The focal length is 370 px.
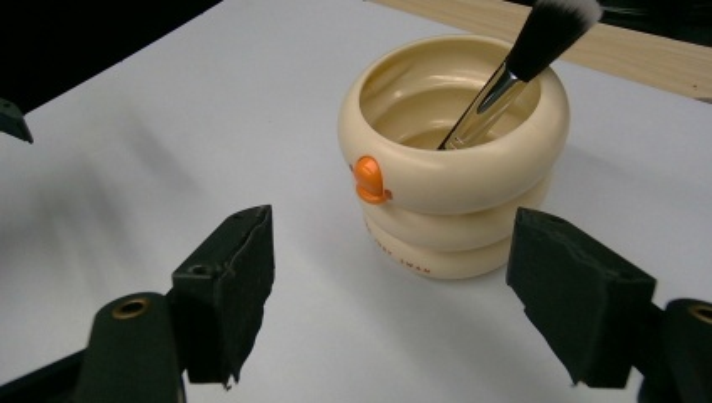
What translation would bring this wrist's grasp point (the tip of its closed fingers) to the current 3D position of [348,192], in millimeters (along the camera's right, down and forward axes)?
(-14, -13, 153)

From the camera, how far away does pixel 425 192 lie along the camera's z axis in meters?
0.145

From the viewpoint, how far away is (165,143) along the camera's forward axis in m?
0.350

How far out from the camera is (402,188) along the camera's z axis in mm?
148

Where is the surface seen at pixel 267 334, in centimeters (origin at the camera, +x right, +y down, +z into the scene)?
(-5.2, 7.9, 21.6)

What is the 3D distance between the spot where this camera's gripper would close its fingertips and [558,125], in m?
0.087

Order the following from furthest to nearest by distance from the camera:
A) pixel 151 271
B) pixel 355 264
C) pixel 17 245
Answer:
pixel 17 245 > pixel 151 271 > pixel 355 264

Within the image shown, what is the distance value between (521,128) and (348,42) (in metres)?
0.287

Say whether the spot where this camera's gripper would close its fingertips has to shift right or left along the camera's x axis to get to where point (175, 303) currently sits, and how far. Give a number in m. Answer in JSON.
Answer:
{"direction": "left", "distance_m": 0.042}

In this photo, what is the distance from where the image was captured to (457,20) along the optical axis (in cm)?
40.8

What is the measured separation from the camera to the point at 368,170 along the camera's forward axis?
0.493 ft

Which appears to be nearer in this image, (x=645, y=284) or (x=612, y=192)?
(x=645, y=284)

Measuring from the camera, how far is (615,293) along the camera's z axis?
65 millimetres

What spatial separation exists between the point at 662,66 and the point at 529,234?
0.333 meters

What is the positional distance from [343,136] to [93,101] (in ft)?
1.338

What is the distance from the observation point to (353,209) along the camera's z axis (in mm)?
255

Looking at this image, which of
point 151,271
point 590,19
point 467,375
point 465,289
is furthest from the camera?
point 151,271

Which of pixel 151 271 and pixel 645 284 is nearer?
pixel 645 284

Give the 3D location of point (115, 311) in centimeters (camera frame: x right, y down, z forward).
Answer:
(-4.2, 1.9, 6.3)

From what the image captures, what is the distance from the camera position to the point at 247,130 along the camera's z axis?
0.334m

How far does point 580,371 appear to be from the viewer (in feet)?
0.239

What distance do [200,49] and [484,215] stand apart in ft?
1.392

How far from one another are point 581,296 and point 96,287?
12.11 inches

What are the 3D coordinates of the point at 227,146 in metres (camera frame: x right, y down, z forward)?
(-0.114, -0.049, 0.326)

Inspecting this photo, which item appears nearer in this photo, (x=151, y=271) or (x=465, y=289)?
(x=465, y=289)

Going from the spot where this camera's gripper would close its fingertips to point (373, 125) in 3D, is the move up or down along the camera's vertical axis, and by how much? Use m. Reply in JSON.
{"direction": "up", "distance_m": 0.048}
